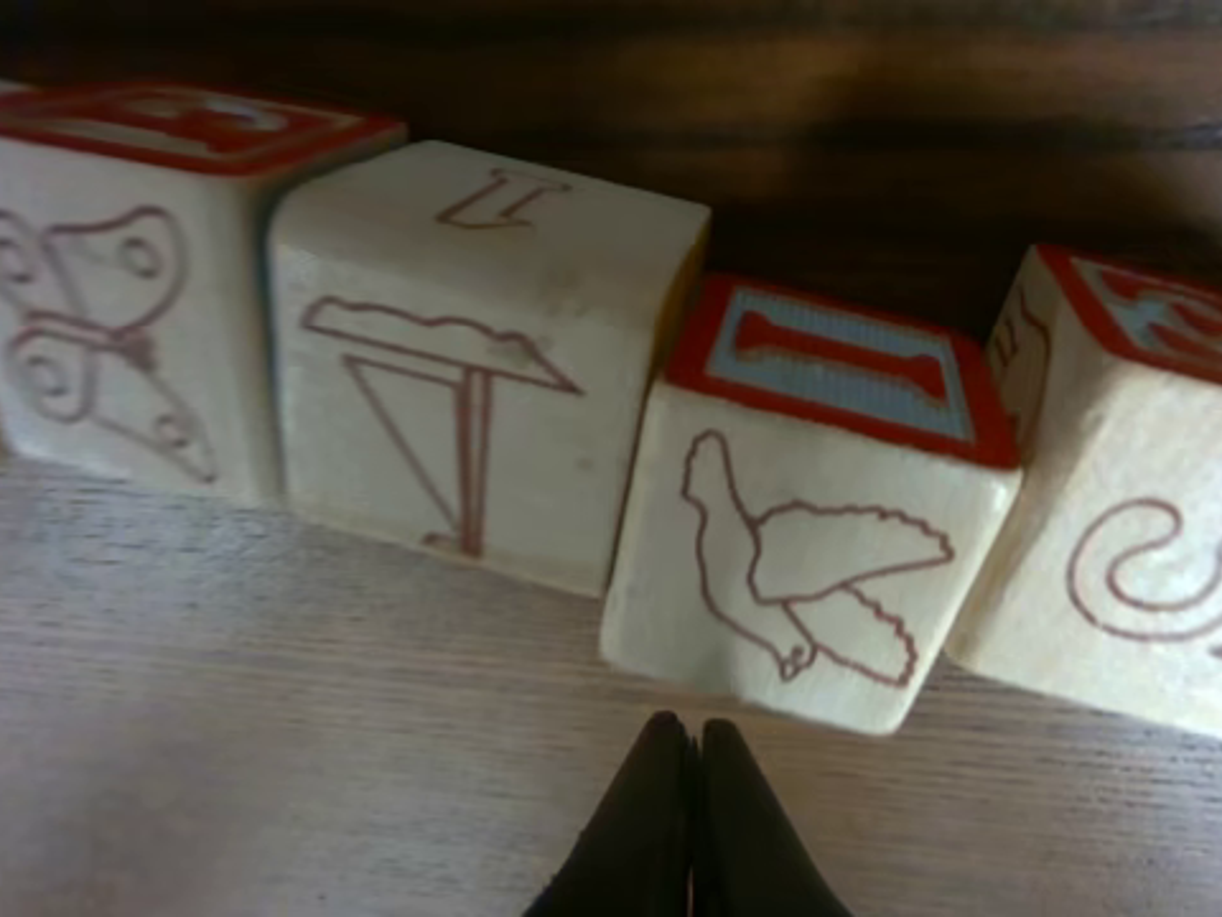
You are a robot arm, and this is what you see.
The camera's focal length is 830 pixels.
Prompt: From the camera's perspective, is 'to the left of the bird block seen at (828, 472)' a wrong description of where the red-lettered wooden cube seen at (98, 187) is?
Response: no

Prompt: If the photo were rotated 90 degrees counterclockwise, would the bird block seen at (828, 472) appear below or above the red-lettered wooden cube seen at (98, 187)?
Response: above

